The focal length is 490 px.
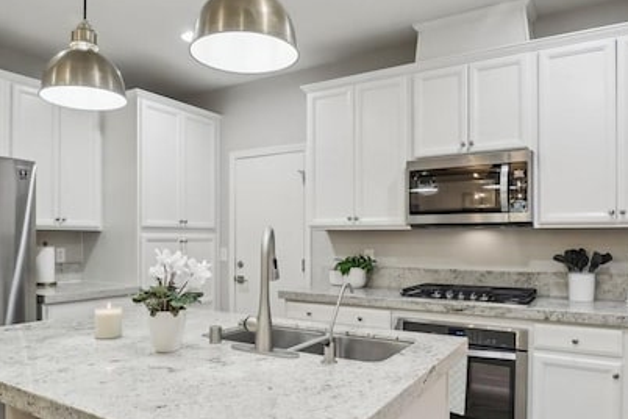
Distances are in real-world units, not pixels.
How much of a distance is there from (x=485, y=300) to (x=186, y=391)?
90.0 inches

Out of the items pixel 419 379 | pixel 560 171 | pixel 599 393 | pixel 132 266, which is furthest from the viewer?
pixel 132 266

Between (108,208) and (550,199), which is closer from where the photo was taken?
(550,199)

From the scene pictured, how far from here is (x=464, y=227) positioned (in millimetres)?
3452

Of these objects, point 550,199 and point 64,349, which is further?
point 550,199

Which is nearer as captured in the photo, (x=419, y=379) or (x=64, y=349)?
(x=419, y=379)

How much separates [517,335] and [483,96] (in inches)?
59.6

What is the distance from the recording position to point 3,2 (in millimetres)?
3211

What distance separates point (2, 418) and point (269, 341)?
2452mm

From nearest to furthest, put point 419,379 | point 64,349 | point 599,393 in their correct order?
point 419,379
point 64,349
point 599,393

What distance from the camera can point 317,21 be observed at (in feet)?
11.6

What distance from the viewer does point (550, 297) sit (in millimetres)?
3257

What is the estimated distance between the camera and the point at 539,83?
309cm

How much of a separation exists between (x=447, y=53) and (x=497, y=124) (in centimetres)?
65

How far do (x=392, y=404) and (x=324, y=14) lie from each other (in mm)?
2946

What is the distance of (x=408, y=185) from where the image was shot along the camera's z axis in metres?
3.47

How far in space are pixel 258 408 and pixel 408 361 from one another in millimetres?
537

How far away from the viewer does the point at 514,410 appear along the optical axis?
2739mm

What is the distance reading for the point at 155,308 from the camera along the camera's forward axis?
153cm

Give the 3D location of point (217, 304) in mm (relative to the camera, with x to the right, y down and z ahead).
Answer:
(-950, 938, 4797)

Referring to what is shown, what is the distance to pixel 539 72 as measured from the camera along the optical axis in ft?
10.1

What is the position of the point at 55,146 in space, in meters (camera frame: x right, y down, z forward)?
(-2.04, -0.49, 3.88)

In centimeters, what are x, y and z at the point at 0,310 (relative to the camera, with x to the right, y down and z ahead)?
(-198, 64, 302)
